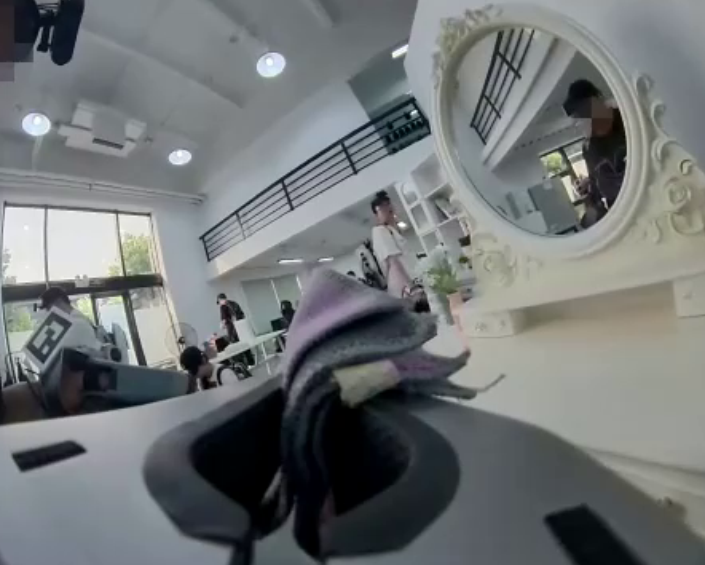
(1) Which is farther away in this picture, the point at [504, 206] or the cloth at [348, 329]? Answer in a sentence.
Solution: Between the cloth at [348, 329] and the point at [504, 206], the one that lies farther from the camera is the point at [504, 206].
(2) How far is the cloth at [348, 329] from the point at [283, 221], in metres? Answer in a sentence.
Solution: As the crow flies, the cloth at [348, 329] to the point at [283, 221] is 4.86 metres.
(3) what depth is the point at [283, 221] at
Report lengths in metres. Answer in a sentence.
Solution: From the viewpoint of this photo, the point at [283, 221] is 4.58 metres away.
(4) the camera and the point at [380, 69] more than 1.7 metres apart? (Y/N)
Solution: Y
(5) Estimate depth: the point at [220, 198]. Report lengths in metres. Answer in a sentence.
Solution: In this image, the depth of the point at [220, 198] is roughly 5.12 metres.
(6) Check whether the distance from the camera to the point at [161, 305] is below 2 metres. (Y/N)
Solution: N
